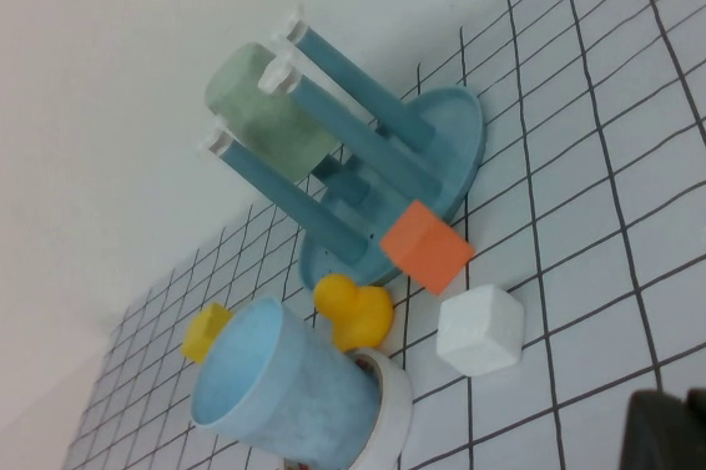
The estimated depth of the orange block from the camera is 38.5 centimeters.
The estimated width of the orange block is 4.2 centimeters.
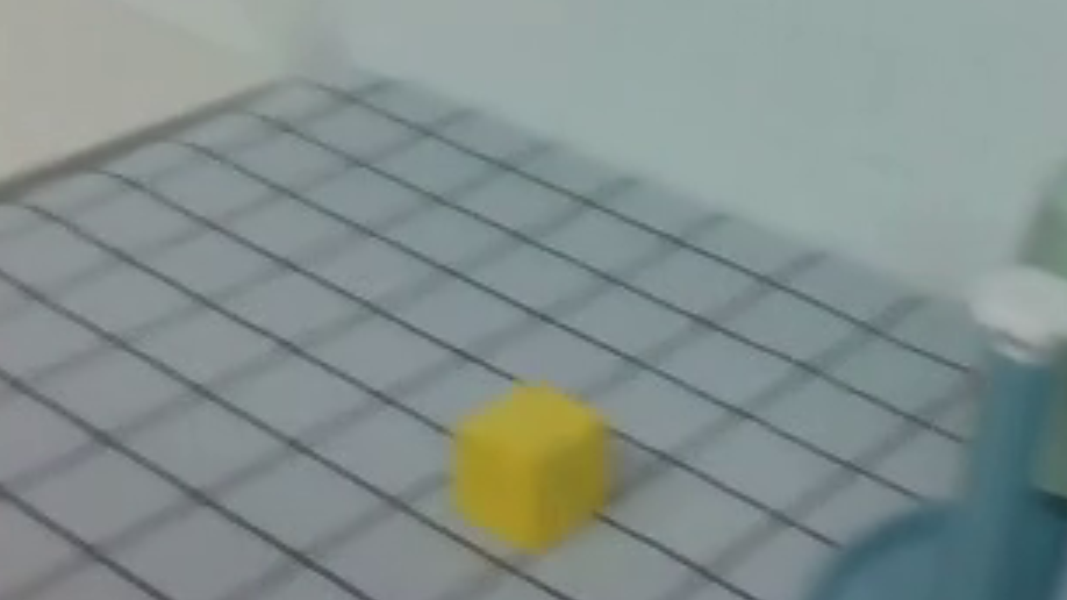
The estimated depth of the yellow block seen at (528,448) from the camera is 60.7 centimeters.
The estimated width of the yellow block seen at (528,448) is 4.5 centimeters.
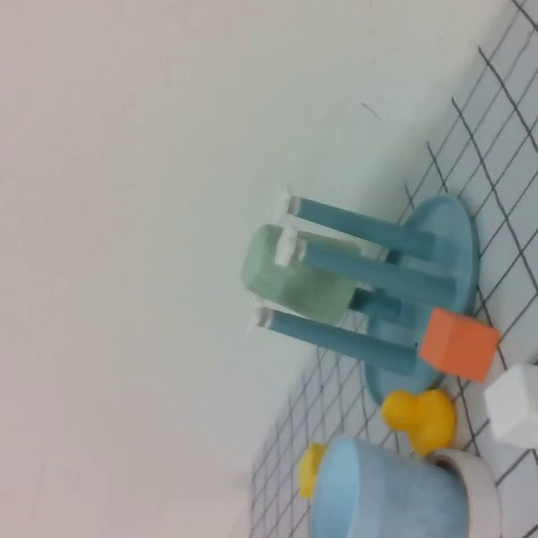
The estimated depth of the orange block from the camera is 39.4 centimeters.
